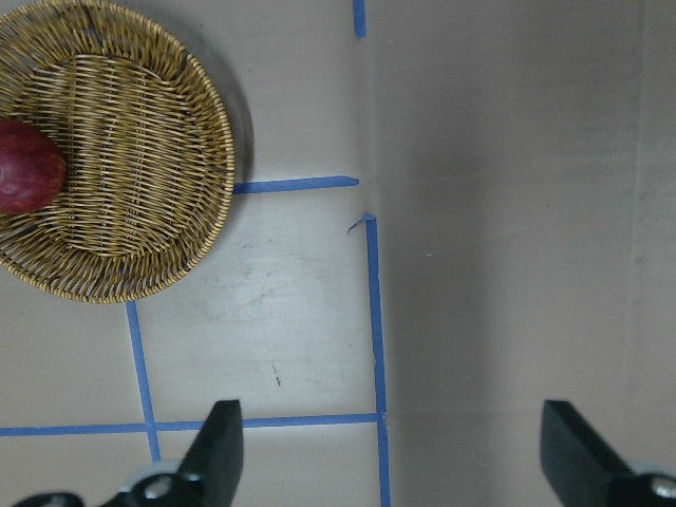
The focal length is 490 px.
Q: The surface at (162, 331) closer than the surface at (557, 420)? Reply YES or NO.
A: NO.
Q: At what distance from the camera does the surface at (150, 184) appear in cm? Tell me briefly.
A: It's 45.2 centimeters away.
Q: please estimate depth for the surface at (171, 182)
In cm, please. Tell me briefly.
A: Somewhere near 45.0 centimeters.
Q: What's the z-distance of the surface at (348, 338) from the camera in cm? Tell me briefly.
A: Close to 49.1 centimeters.
